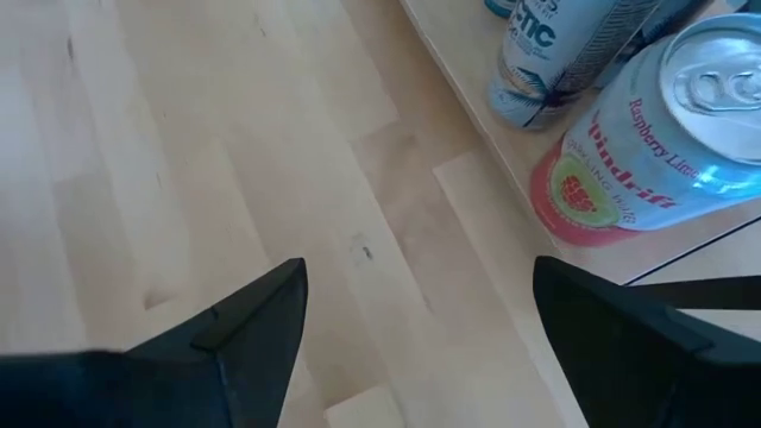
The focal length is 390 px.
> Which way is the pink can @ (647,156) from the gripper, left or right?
right
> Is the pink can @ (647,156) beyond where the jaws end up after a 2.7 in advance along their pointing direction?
no
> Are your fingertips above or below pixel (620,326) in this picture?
above
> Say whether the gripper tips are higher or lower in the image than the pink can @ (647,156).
lower
